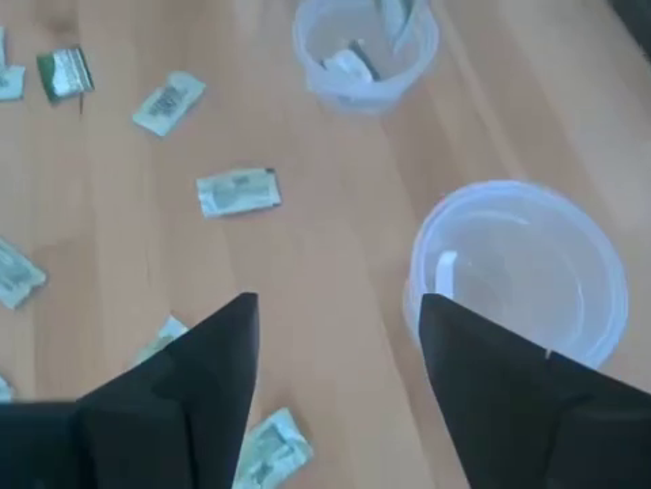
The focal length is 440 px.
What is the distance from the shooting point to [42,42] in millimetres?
374

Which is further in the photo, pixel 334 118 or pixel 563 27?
pixel 563 27

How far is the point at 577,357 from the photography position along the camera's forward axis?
0.735ft

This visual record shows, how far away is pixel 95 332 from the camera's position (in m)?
0.288

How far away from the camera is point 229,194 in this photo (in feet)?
1.084

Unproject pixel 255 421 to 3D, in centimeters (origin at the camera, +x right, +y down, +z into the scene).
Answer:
(-4.4, 11.2, 27.5)

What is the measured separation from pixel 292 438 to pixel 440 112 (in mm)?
273

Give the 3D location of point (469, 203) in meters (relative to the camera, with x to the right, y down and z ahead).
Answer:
(0.079, -0.023, 0.250)

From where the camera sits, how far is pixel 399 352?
0.297m

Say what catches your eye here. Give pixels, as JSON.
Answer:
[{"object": "taller clear cup", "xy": [516, 277]}]

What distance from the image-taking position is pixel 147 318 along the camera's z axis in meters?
0.294

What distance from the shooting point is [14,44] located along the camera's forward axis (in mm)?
372

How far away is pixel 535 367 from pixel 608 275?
20.0 cm

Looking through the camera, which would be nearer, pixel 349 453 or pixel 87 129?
pixel 349 453

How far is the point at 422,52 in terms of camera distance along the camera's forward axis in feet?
1.074

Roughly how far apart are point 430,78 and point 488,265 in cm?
17.4

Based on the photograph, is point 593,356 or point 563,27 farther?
point 563,27

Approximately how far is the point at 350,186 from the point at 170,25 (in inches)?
9.00
